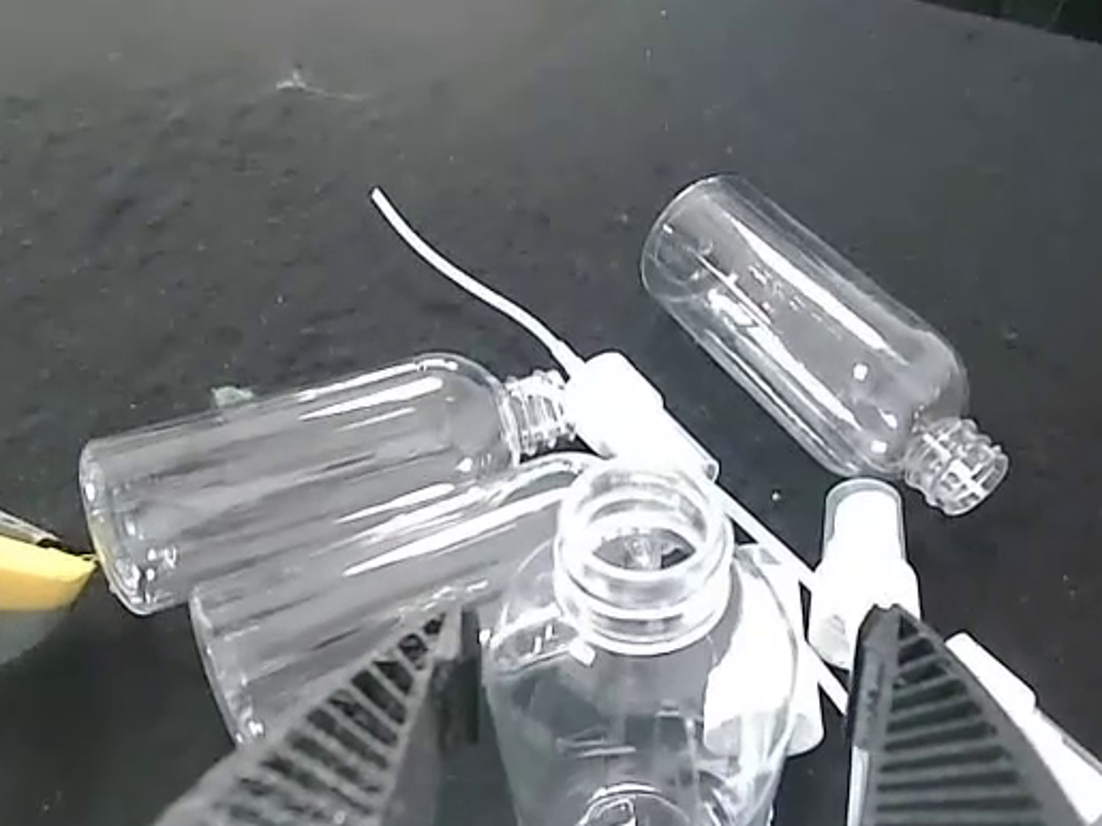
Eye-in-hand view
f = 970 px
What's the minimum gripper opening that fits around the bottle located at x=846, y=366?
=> Looks like 0.039 m.
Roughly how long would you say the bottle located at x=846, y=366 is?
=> Roughly 0.110 m.
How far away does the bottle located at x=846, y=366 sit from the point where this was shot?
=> That's 0.229 m.
